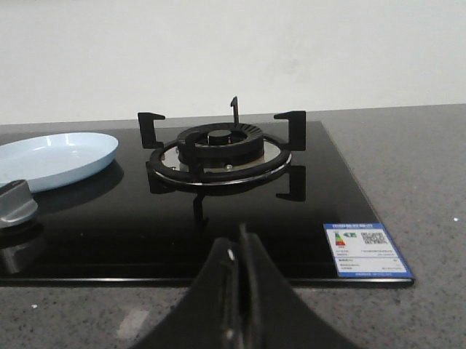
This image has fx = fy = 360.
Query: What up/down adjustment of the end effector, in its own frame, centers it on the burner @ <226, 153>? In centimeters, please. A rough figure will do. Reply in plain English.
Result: The TCP, moving up or down in the tool frame to center on the burner @ <226, 153>, needs to go 6 cm down.
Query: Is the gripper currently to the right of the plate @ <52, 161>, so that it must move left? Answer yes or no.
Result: Yes.
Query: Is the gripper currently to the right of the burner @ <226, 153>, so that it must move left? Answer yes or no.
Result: Yes.
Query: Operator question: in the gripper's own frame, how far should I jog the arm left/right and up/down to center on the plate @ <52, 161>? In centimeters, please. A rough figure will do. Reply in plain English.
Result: The alignment correction needed for the plate @ <52, 161> in the end effector's frame is 25 cm left and 9 cm down.
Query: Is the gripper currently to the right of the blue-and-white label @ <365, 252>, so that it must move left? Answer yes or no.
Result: No.
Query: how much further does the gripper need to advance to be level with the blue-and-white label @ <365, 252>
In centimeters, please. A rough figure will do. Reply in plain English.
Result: To be level with the blue-and-white label @ <365, 252>, the gripper must still advance 12 cm.
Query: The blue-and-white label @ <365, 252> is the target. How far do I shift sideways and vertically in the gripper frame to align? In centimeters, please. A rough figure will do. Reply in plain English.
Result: The in-plane displacement from the gripper axis to the blue-and-white label @ <365, 252> amounts to 9 cm right and 8 cm down.
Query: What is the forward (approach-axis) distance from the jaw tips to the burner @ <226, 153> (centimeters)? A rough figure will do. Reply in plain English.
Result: To be level with the burner @ <226, 153>, the gripper must still advance 29 cm.
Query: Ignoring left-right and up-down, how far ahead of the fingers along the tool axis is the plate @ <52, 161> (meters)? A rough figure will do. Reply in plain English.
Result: The approach-axis offset between the TCP and the plate @ <52, 161> is 0.36 m.
